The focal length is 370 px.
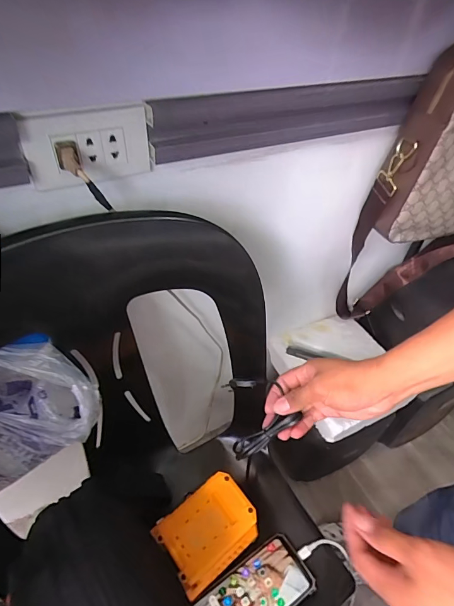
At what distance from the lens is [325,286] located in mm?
817

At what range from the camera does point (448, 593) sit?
0.945 ft

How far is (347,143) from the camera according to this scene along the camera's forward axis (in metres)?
0.556

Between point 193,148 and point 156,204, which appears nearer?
point 193,148

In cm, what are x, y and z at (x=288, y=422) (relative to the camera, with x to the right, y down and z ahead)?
(7.5, 14.5, 45.2)

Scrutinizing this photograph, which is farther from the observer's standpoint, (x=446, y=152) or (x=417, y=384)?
(x=446, y=152)

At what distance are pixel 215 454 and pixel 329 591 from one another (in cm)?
22.6

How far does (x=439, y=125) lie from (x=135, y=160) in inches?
15.51

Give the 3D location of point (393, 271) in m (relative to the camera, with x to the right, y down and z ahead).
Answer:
(0.371, -0.070, 0.828)

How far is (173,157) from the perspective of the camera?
1.351 ft

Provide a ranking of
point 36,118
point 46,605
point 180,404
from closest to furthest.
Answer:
point 46,605, point 36,118, point 180,404

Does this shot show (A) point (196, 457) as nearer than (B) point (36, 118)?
No

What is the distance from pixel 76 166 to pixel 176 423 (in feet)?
2.390

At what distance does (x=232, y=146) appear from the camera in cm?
43.7

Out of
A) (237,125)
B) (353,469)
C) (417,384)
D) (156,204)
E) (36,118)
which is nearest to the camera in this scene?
(36,118)

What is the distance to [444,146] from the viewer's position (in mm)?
497

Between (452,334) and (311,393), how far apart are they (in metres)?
0.157

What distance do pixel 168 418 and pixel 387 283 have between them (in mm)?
600

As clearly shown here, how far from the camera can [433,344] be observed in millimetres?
375

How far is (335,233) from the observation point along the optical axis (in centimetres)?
72.3

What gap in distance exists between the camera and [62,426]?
1.192 ft

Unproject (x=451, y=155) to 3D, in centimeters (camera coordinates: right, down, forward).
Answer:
(31.3, -20.5, 51.7)

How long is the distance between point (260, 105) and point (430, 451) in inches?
39.88
